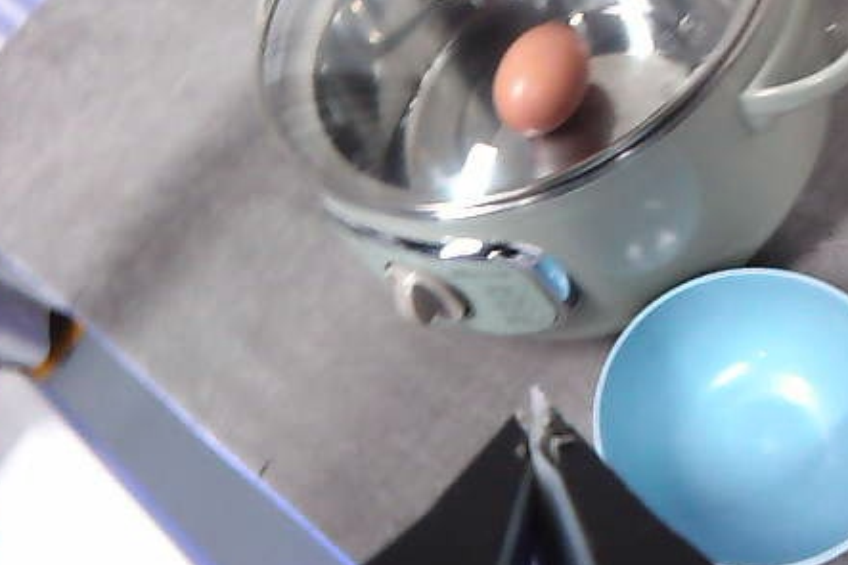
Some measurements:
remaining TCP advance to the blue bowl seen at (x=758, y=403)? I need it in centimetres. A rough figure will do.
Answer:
Around 21 centimetres.
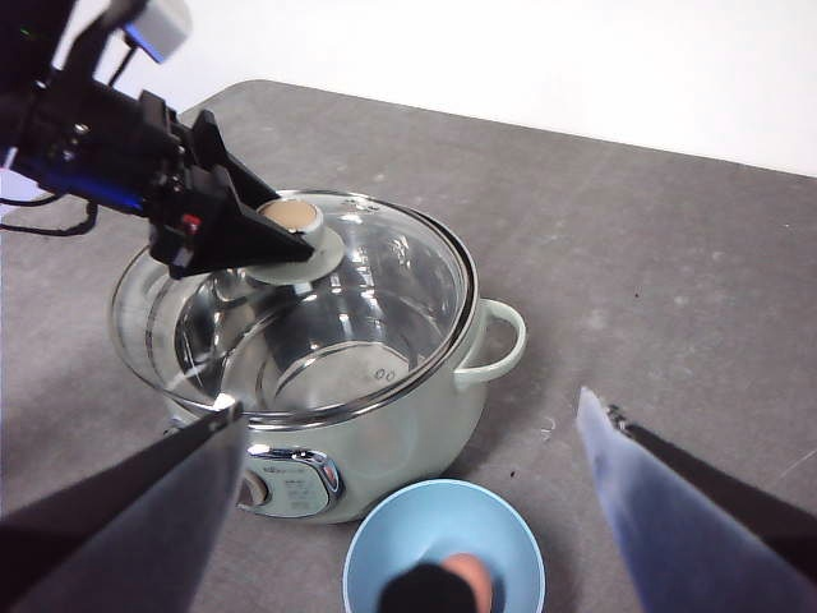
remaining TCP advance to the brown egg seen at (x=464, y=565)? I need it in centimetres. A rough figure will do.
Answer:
Around 16 centimetres.
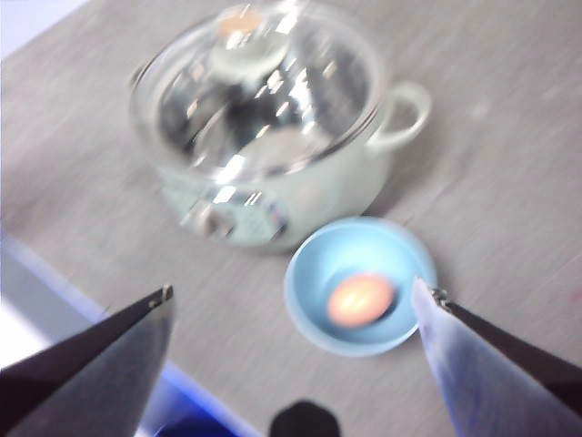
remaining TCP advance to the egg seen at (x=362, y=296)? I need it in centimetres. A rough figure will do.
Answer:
Around 19 centimetres.
